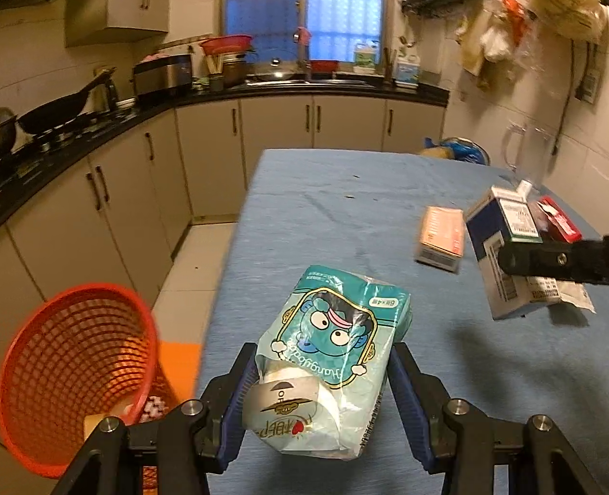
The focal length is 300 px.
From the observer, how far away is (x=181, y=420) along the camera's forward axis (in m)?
0.07

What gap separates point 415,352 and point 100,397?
0.40 m

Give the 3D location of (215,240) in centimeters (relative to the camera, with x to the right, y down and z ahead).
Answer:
(-50.5, -4.3, 163.4)

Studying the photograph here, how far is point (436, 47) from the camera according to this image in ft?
4.25

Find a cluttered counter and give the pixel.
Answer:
(63, 154)

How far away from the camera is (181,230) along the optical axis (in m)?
1.59

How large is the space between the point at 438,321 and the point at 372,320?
0.15m

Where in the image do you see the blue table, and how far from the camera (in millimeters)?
[328,203], 411 millimeters

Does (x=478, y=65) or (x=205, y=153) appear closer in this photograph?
(x=478, y=65)

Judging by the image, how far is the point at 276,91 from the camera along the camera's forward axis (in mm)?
1333

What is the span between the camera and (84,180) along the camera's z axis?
0.72 m

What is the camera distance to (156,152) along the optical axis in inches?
47.73

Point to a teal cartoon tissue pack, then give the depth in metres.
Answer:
[330,352], 0.113 metres

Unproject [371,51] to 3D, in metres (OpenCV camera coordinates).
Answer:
(0.417, -1.331, 1.646)

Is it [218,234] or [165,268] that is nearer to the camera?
[165,268]

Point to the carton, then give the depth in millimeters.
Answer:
(485, 234), 161 millimeters

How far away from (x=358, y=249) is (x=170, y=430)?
278 mm

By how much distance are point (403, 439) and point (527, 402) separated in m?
0.11

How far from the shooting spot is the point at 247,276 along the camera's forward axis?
11.08 inches

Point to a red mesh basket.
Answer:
[72, 371]

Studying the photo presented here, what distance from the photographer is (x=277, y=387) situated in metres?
0.10

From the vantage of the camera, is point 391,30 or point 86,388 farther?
point 391,30
